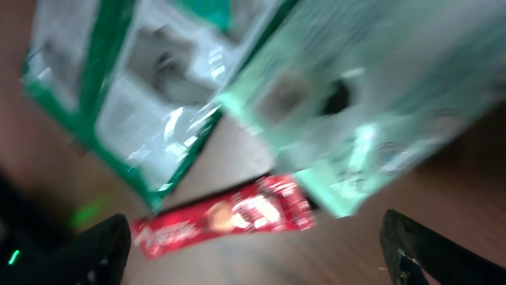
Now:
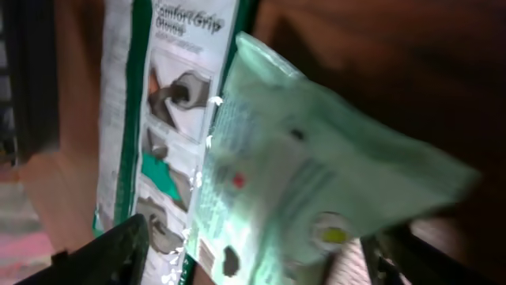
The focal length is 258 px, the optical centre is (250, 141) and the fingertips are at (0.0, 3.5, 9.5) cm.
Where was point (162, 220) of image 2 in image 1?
[181, 63]
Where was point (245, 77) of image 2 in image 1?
out of view
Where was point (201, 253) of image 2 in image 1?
[273, 93]
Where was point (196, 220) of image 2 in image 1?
[281, 47]
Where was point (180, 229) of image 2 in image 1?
[216, 72]
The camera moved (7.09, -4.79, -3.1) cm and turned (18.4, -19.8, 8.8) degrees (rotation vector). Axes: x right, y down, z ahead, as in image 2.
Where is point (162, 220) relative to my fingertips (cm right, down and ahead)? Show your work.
Same point in image 1: (181, 63)
Lens distortion: small
Without the rotation = (181, 63) rotated by (-18.4, 19.8, -8.8) degrees = (269, 154)
Parallax in x = 269 - 162 = 107 px
Pixels from centre = 269 - 250 = 19 px
Depth = (focal length × move right - pixels from centre × move ahead) / parallax = (258 × 7.09 - 19 × (-3.1)) / 107 = (1829.22 - (-58.9)) / 107 = 1888.12 / 107 = 17.6 cm
Right of the camera = (x - centre x) × depth / focal length = (162 - 250) × 17.6 / 258 = -6.0 cm
Down from the camera = (y - centre y) × depth / focal length = (220 - 141) × 17.6 / 258 = 5.4 cm
From the fingertips = (right, down, depth) - fingertips = (-6.0, 5.4, 17.6) - (0.0, 3.5, 9.5) = (-6.0, 1.9, 8.1) cm
Between the fingers? no
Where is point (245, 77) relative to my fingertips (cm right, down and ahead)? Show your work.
Same point in image 1: out of view, so can't triangulate
Depth ≈ 9.8 cm
Right of the camera = (x - centre x) × depth / focal length = (245 - 250) × 9.8 / 258 = -0.2 cm
Down from the camera = (y - centre y) × depth / focal length = (77 - 141) × 9.8 / 258 = -2.4 cm
From the fingertips = (right, down, depth) - fingertips = (-0.2, -2.4, 9.8) - (0.0, 3.5, 9.5) = (-0.2, -5.9, 0.3) cm
Between the fingers? no
